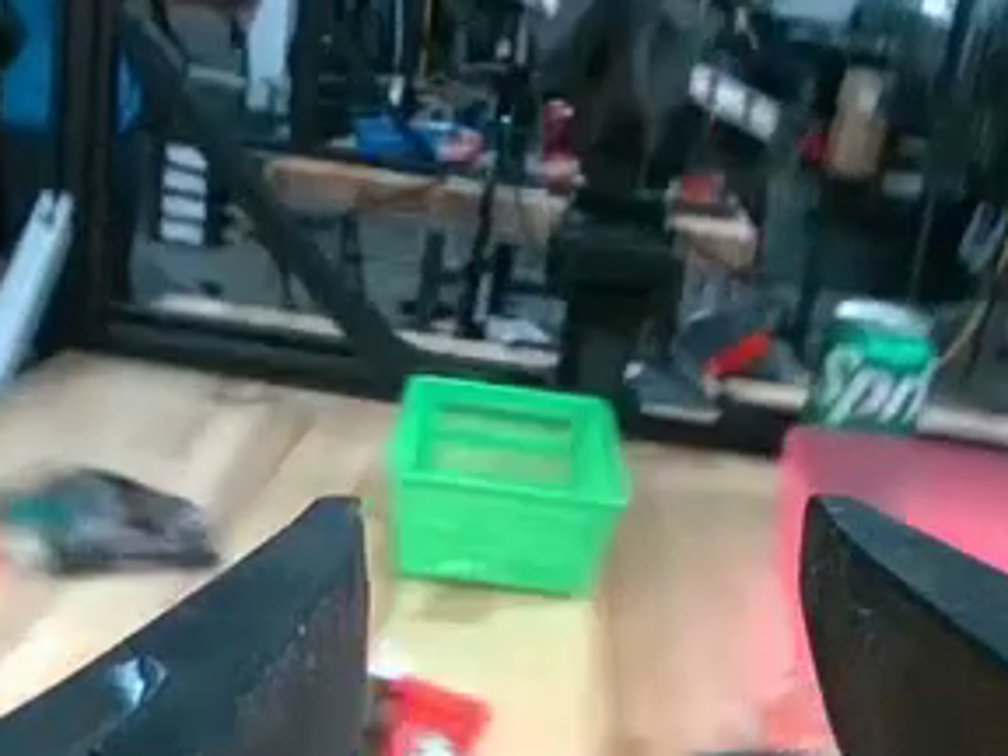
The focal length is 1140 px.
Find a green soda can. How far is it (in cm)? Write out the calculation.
Location: (876, 372)
Edge pixels: (859, 427), (890, 305)
Size in the image = √((890 - 859)² + (427 - 305)²) = 126 px
Real size ≈ 7.0 cm
Depth = focal length · real size / size in the image = 1140 · 7.0 / 126 = 63.3 cm
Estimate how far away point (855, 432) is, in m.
0.639
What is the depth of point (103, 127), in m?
0.738
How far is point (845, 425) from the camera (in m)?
0.641
